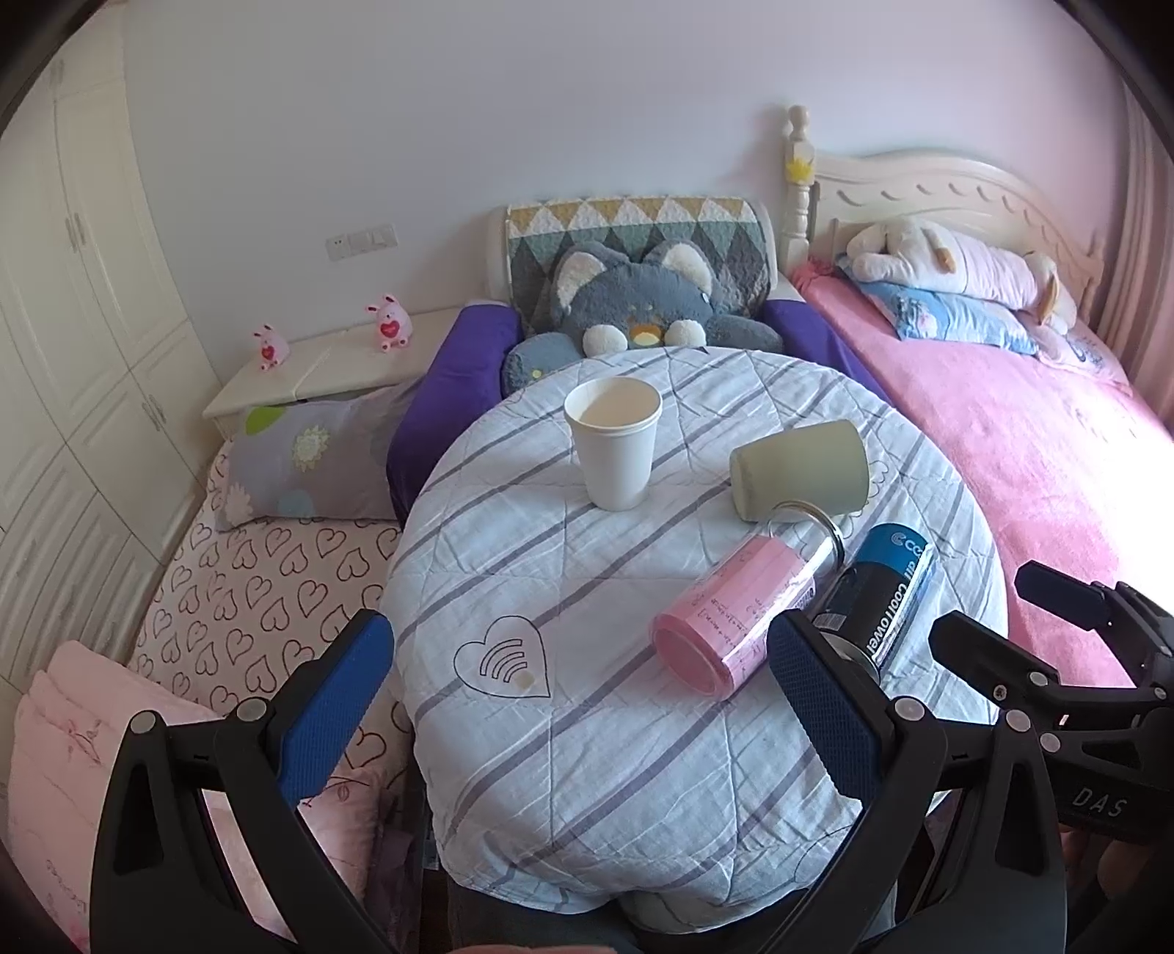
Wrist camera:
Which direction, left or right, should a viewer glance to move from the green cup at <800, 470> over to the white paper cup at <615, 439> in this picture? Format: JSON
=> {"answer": "left"}
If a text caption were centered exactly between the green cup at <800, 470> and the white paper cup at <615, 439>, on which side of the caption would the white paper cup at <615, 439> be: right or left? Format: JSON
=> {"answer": "left"}
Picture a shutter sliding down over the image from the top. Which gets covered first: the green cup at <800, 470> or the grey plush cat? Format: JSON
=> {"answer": "the grey plush cat"}
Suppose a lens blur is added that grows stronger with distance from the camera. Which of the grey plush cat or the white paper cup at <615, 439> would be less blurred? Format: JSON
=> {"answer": "the white paper cup"}
